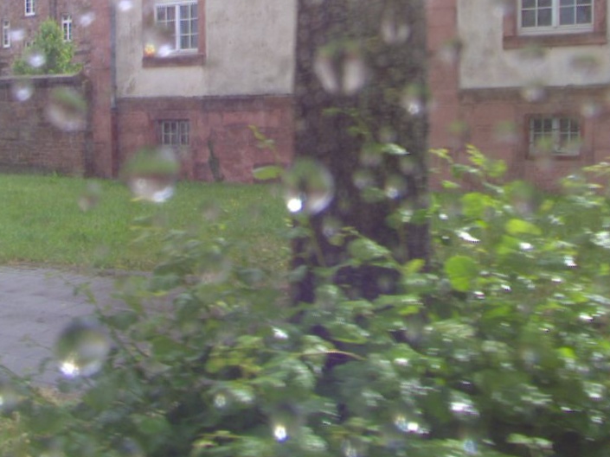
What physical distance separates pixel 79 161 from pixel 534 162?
9.62m

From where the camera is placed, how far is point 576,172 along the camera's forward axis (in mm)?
14088

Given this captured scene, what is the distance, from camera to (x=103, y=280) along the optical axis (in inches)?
282

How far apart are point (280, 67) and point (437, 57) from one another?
14.0m

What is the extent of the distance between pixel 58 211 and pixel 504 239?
870 cm

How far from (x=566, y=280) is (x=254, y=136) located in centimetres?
1067

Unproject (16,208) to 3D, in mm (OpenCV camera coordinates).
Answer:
(-3813, -234, 10889)

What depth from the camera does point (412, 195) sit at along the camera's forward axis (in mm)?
2451

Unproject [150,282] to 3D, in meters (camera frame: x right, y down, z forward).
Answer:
(-1.30, 0.43, 7.07)

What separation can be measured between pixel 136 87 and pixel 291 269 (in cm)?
1172

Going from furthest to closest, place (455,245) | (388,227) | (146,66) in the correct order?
(146,66) → (455,245) → (388,227)

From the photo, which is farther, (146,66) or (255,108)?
(146,66)

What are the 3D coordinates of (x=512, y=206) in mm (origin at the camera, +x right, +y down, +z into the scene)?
(630, -72, 2704)

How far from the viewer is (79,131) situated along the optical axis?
18311 millimetres

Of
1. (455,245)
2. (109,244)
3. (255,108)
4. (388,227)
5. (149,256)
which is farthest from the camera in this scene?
(255,108)

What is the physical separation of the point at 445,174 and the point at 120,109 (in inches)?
632

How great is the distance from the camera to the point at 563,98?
45.9 feet

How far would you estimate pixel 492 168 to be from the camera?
266 cm

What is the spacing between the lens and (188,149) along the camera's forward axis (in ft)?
57.5

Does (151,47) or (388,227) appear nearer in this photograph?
(388,227)

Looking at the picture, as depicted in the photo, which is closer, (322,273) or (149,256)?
(322,273)

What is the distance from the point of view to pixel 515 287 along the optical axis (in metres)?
6.33

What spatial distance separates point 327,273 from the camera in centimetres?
696
